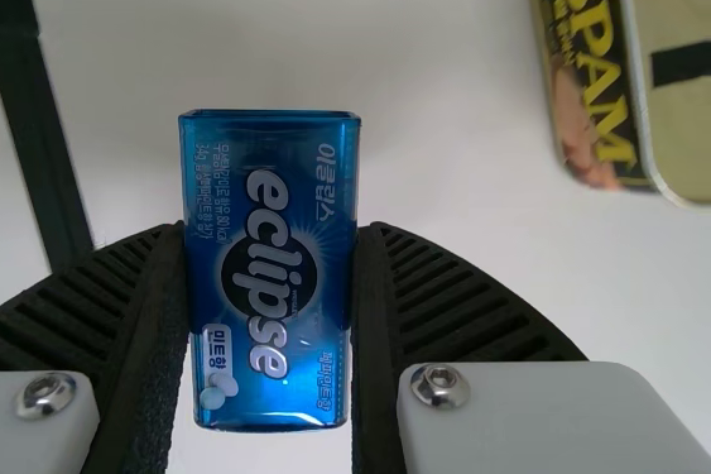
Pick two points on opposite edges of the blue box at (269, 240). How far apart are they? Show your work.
Physical span ≈ 7.1 cm
Endpoints: (269, 111), (269, 430)
Span in the image = 430 - 111 = 319 px
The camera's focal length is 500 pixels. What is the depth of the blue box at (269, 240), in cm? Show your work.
Distance from the camera = focal length * physical span / span in the image = 500 * 7.1 / 319 = 11.1 cm
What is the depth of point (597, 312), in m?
0.195
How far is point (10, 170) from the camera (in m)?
0.177
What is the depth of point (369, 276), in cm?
9.7
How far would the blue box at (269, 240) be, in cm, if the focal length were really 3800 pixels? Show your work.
Distance from the camera = focal length * physical span / span in the image = 3800 * 7.1 / 319 = 84.6 cm
